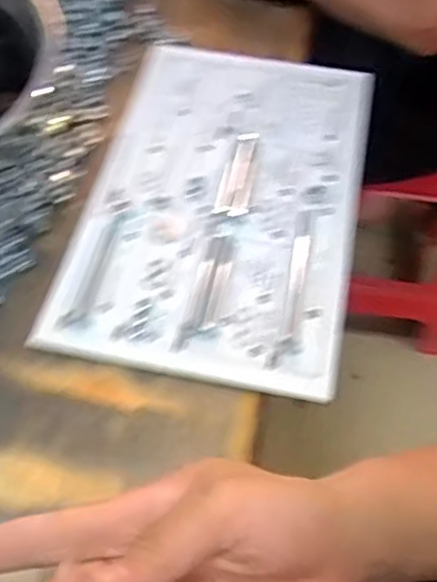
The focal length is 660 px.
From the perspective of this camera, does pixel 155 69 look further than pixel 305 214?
Yes

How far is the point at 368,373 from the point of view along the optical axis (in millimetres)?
1378

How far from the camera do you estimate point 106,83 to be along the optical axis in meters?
0.721

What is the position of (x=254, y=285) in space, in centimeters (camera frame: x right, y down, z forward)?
(3.1, -0.5, 57.2)

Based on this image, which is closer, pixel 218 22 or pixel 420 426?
pixel 218 22

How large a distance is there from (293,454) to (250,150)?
75.3 centimetres

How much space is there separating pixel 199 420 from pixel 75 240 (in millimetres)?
205

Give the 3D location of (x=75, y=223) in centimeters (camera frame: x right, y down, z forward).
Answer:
(-13.1, -6.2, 60.4)

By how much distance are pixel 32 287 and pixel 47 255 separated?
36 millimetres

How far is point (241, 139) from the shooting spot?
0.664m

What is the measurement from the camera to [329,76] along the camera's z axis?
2.371 ft

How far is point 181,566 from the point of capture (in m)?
0.231

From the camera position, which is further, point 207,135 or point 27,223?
point 207,135

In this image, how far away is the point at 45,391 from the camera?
507 mm

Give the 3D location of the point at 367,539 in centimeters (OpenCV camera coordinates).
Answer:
(6.0, 10.1, 26.8)

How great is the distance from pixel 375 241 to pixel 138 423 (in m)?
1.147

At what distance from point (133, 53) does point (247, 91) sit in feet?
0.489

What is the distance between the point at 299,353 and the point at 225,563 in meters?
0.301

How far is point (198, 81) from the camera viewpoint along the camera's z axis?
71.4 centimetres

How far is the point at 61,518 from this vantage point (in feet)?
0.789

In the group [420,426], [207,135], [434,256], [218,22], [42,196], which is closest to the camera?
[42,196]

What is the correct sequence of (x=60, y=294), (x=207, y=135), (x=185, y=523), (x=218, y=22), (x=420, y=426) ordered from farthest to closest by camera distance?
(x=420, y=426)
(x=218, y=22)
(x=207, y=135)
(x=60, y=294)
(x=185, y=523)

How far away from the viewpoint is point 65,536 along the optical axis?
0.239 meters
